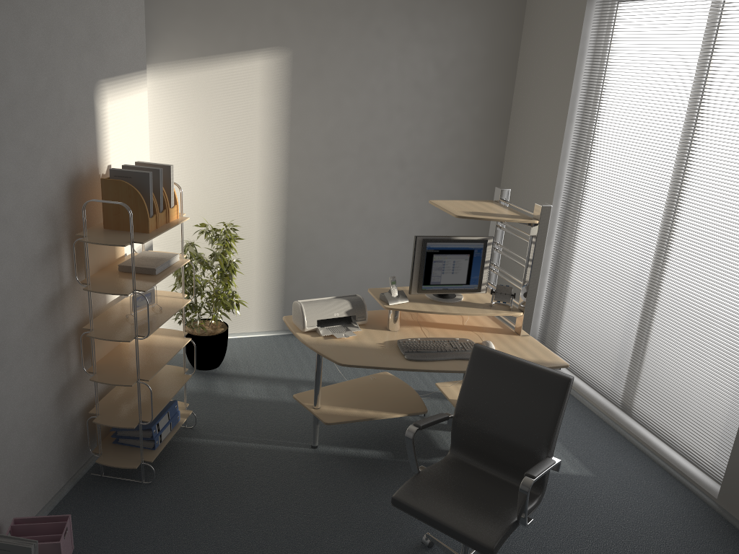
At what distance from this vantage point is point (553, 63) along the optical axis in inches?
196

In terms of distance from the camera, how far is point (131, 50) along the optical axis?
359 cm

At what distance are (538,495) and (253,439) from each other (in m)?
1.86

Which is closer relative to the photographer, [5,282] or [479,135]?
[5,282]

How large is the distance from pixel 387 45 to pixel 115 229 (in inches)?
109

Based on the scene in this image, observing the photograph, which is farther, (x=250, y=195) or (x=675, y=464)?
(x=250, y=195)

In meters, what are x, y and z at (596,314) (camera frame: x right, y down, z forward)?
(1.67, 0.27, 4.72)

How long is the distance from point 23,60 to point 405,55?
3.07 metres

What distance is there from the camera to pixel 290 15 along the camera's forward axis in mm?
4710

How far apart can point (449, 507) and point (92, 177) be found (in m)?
2.41

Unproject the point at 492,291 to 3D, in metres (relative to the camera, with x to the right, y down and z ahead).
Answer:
(0.77, 0.09, 3.99)

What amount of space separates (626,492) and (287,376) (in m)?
2.42

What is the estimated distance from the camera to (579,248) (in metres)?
4.90

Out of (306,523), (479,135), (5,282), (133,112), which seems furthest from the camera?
(479,135)

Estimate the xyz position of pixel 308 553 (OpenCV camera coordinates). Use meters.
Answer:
(-0.30, 1.35, 3.12)

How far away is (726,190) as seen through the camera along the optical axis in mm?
3632

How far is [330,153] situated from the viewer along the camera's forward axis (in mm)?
5153

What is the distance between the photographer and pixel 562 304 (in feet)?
16.7

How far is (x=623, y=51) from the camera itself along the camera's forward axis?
4.52m

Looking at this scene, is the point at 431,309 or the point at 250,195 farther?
the point at 250,195

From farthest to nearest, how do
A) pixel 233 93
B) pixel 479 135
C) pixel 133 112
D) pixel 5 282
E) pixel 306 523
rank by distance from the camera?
1. pixel 479 135
2. pixel 233 93
3. pixel 133 112
4. pixel 306 523
5. pixel 5 282

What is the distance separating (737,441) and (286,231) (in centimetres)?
345

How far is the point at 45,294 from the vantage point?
305 centimetres
